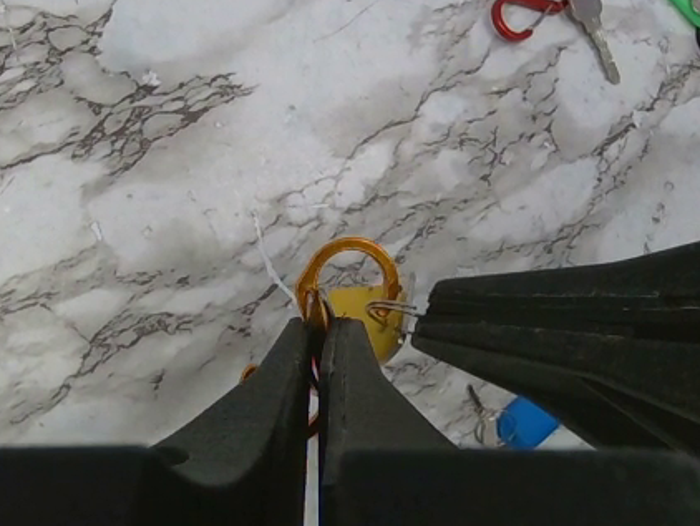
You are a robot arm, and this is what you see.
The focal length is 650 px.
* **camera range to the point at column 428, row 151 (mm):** 274
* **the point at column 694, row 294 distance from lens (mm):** 100
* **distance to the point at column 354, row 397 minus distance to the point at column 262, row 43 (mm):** -157
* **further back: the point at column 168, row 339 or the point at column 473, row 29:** point at column 473, row 29
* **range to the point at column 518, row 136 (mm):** 289
